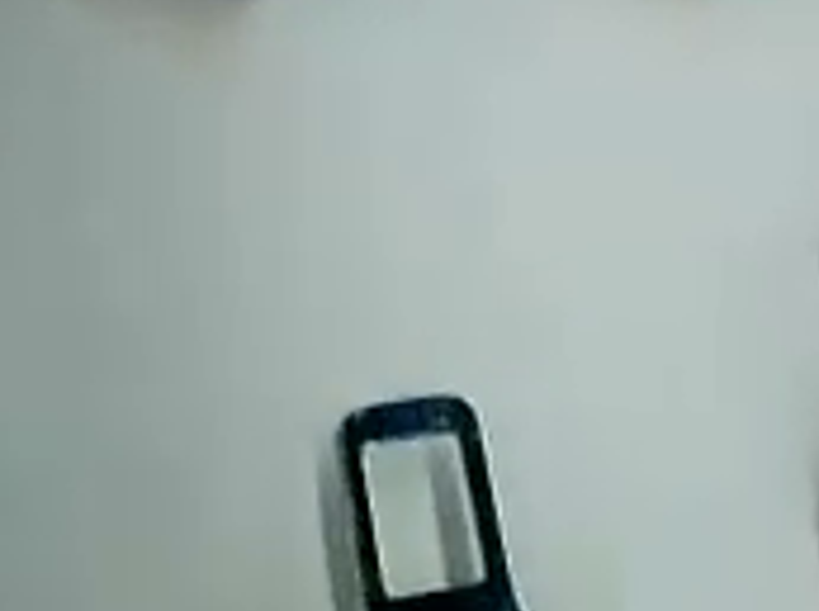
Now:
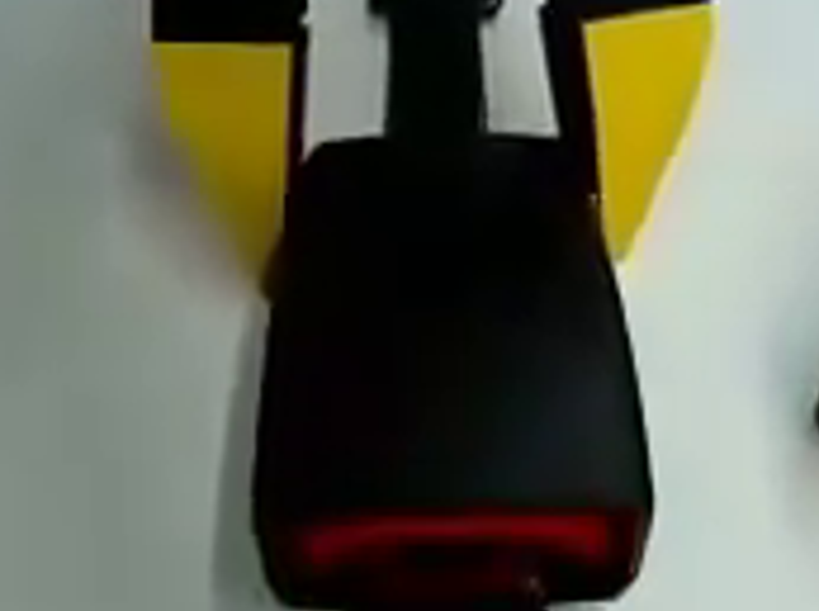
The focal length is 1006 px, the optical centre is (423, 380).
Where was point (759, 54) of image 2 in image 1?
out of view
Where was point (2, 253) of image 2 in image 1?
out of view
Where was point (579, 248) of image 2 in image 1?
out of view
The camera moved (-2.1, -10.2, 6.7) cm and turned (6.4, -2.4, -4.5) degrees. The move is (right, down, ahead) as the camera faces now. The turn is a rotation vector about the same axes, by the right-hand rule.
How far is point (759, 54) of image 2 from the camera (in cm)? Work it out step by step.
Match in image 1: out of view, so can't triangulate
Depth by eye ≈ 21.0 cm
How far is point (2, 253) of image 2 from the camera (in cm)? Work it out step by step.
Match in image 1: out of view, so can't triangulate
Depth by eye ≈ 18.0 cm
